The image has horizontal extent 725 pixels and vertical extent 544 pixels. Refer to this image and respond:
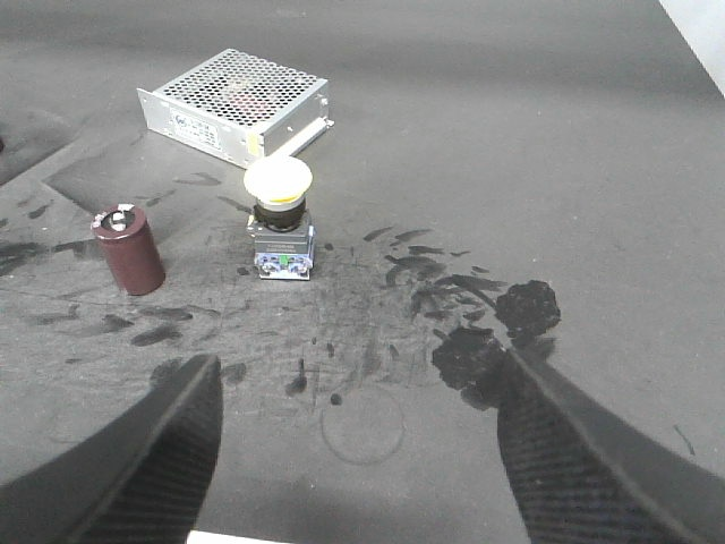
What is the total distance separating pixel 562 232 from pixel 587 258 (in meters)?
0.028

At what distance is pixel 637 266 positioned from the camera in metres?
0.385

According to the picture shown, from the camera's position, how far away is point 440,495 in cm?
27.2

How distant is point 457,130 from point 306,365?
27.4cm

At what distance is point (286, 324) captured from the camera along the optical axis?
342 mm

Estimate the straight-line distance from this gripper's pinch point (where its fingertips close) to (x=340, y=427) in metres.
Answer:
0.185

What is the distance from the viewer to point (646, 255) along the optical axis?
393 millimetres

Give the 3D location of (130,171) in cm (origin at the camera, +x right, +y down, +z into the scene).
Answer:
(-18.2, -6.5, 44.5)

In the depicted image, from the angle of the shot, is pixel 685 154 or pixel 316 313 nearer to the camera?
pixel 316 313

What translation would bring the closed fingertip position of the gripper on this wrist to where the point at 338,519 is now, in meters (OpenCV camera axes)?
(-0.011, 0.094, 0.143)

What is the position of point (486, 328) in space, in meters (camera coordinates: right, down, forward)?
(0.077, 0.046, 0.345)

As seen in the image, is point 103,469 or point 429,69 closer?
point 103,469

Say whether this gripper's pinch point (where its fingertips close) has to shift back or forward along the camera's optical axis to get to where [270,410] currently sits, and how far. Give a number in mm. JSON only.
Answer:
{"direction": "forward", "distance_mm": 181}

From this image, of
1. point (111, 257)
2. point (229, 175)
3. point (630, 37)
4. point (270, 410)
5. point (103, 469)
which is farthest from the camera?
point (630, 37)

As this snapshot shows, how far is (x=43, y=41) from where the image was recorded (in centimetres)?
60.2

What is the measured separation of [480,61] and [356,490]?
47.2 cm

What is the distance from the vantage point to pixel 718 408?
310 millimetres

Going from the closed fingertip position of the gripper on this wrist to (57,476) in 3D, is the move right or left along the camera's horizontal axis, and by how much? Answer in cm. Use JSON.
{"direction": "left", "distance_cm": 3.9}

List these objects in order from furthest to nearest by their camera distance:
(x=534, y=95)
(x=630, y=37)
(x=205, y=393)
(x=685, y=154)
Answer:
(x=630, y=37) > (x=534, y=95) > (x=685, y=154) > (x=205, y=393)

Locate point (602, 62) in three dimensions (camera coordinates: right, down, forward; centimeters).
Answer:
(25.5, -20.3, 60.0)

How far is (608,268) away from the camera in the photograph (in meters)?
0.384

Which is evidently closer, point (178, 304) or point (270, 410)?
point (270, 410)

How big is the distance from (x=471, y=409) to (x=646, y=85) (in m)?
0.430

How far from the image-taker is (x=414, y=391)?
311 mm

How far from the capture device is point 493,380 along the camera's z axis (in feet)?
1.044

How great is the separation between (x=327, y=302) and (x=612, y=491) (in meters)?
0.287

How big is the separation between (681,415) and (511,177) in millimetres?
216
